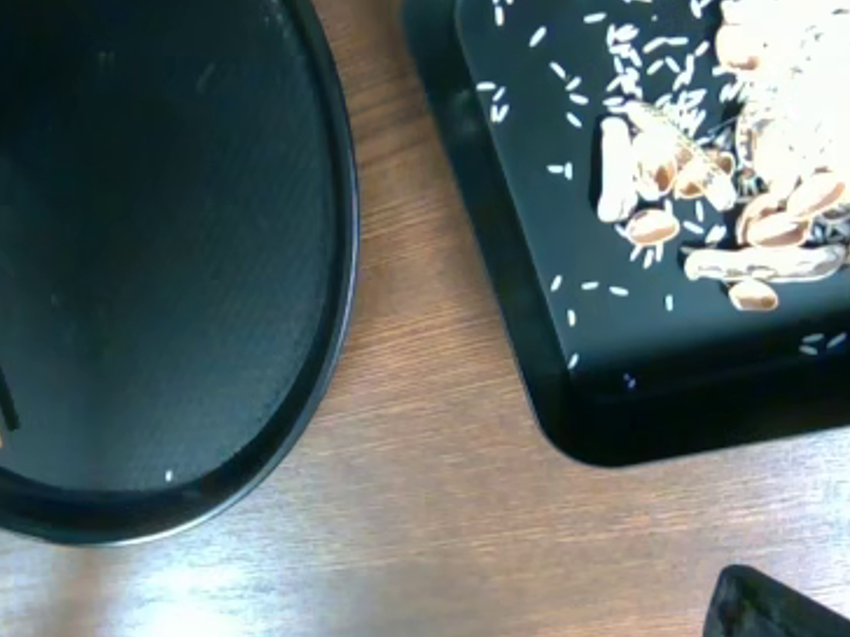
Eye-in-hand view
What's the remaining forward stroke to the black rectangular tray at <659, 383>, in cm? -> 18.5 cm
The black rectangular tray at <659, 383>, left of the hand or right of it? -> right
